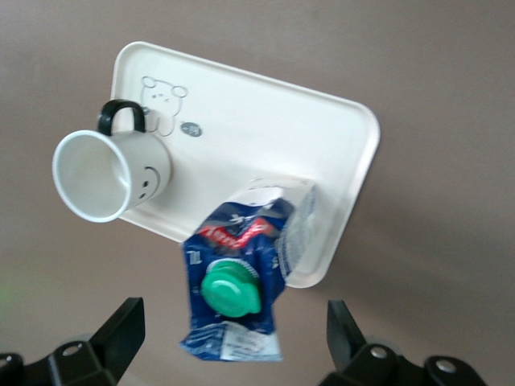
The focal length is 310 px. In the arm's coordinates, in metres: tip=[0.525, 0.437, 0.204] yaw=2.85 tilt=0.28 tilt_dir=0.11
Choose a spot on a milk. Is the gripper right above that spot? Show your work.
Milk: at (234, 273)
Going straight down, the gripper lands at: (243, 299)
Error right in the picture ≈ -0.006 m
Error up in the picture ≈ 0.014 m
Picture right, in the arm's axes = (cos(yaw), sin(yaw)) = (cos(2.85), sin(2.85)) = (-0.958, 0.287)
Picture up, in the arm's axes = (-sin(yaw), cos(yaw)) = (-0.287, -0.958)
Move = error right × picture right + error up × picture up = -0.006 × (-0.958, 0.287) + 0.014 × (-0.287, -0.958) = (0.002, -0.015) m
New position = tip + move = (0.525, 0.437) + (0.002, -0.015) = (0.527, 0.422) m
Distance to move = √(0.002² + (-0.015)²) = 0.015 m
Lined up (within 0.02 m)? 0.015 < 0.02, so yes
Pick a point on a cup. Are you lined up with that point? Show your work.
Cup: at (113, 173)
Going straight down, the gripper lands at: (243, 299)
Error right in the picture ≈ -0.218 m
Error up in the picture ≈ 0.038 m
Picture right, in the arm's axes = (cos(yaw), sin(yaw)) = (cos(2.85), sin(2.85)) = (-0.958, 0.287)
Picture up, in the arm's axes = (-sin(yaw), cos(yaw)) = (-0.287, -0.958)
Move = error right × picture right + error up × picture up = -0.218 × (-0.958, 0.287) + 0.038 × (-0.287, -0.958) = (0.198, -0.099) m
New position = tip + move = (0.525, 0.437) + (0.198, -0.099) = (0.723, 0.338) m
Distance to move = √(0.198² + (-0.099)²) = 0.221 m
Lined up (within 0.02 m)? 0.221 ≥ 0.02, so no
